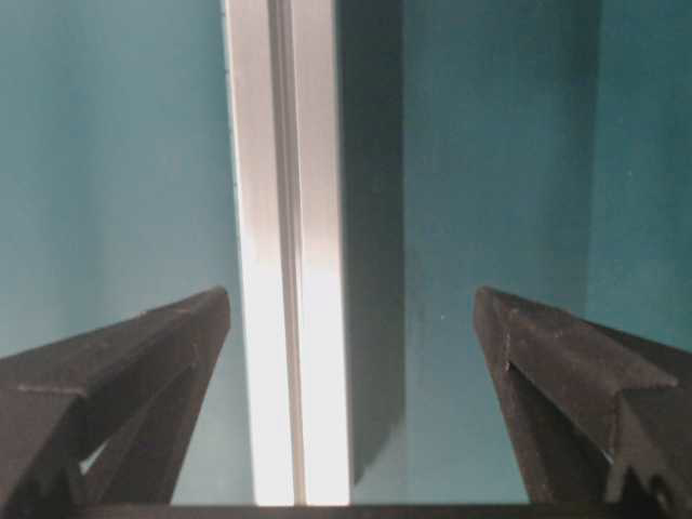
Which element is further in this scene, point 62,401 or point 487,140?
point 487,140

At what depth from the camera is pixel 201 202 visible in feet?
0.808

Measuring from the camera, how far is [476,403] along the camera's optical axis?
0.862 feet

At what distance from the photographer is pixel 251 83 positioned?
0.192 metres

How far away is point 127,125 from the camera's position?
24.0 cm

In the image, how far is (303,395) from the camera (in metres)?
0.223

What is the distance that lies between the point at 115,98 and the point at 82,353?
0.161 m

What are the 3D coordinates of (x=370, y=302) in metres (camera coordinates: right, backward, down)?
(0.010, -0.254, 0.012)

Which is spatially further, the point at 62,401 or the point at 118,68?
the point at 118,68

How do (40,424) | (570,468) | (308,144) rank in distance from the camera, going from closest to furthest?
(40,424), (570,468), (308,144)

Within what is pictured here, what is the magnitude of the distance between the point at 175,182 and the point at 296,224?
61 mm

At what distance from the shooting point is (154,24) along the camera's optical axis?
229mm

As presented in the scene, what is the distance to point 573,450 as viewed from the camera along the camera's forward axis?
4.60 inches

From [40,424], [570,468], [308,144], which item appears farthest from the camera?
[308,144]

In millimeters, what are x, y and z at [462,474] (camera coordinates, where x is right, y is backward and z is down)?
(46, -271, 79)

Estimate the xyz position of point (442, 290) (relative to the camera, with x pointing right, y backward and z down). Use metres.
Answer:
(0.036, -0.251, 0.007)

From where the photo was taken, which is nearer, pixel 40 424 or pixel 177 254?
pixel 40 424

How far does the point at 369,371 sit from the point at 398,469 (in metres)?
0.043

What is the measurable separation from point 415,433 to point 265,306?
0.093 m

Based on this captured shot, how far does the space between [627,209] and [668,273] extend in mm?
28

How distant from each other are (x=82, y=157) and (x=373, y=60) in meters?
0.104

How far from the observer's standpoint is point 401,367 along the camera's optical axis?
0.853 feet

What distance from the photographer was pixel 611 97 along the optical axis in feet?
0.760
